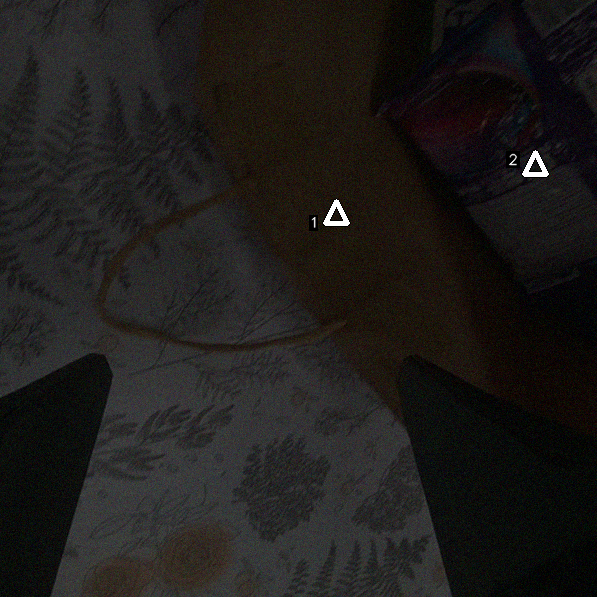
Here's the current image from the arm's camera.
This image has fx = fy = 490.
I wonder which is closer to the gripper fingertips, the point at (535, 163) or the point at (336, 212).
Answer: Of the point at (336, 212) and the point at (535, 163), the fingertips are closer to the point at (336, 212).
